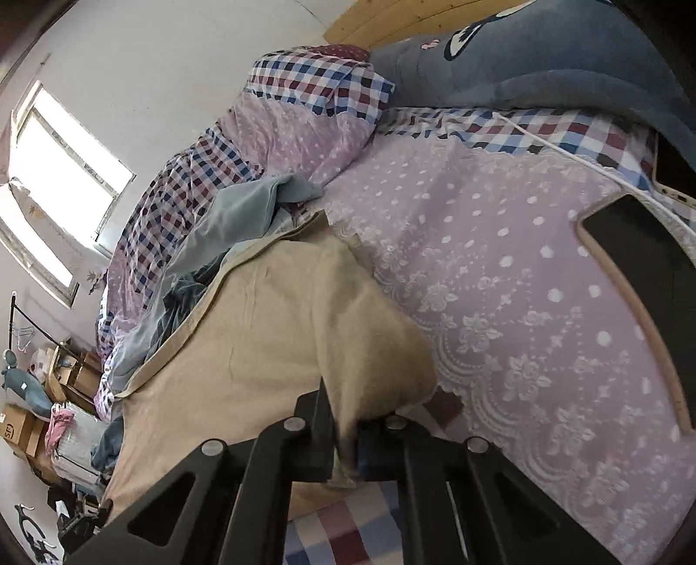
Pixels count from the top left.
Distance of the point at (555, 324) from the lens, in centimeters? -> I'd say 11.5 cm.
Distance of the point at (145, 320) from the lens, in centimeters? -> I'd say 62.5 cm.
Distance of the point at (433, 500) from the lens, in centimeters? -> I'd say 4.7 cm.
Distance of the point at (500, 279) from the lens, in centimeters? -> I'd say 15.0 cm.
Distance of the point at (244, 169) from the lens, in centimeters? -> I'd say 67.9 cm.
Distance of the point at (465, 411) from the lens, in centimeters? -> I'd say 12.7 cm.
